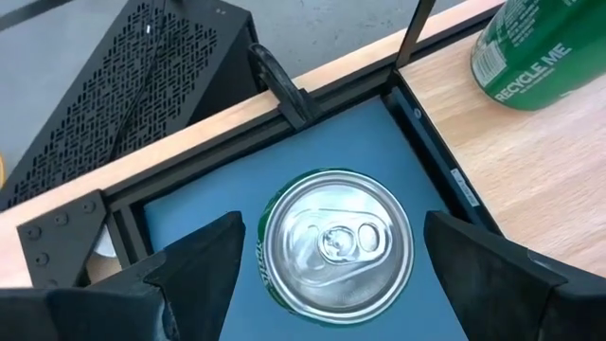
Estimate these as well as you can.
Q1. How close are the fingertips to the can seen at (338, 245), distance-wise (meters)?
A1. 0.007

